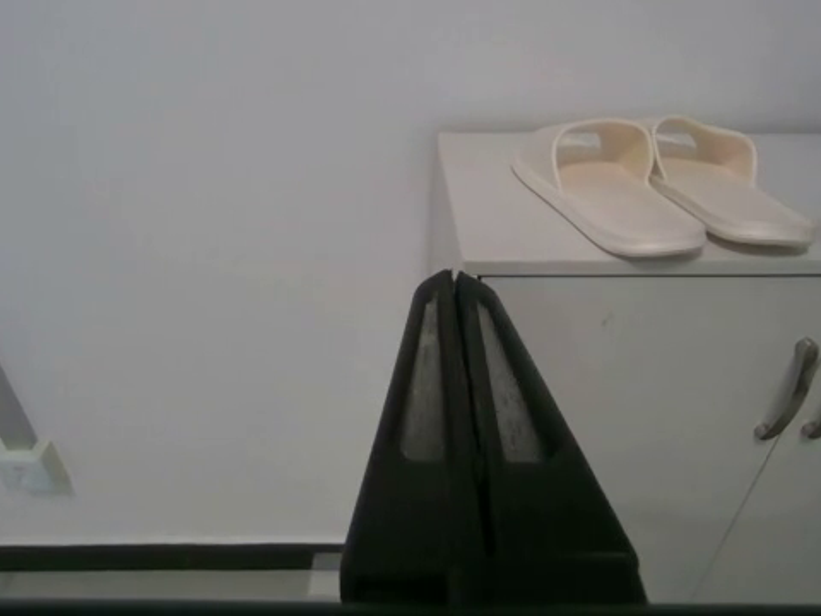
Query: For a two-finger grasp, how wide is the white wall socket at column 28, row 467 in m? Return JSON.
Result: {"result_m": 0.060}
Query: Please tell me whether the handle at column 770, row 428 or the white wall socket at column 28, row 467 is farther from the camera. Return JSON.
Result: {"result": "white wall socket"}
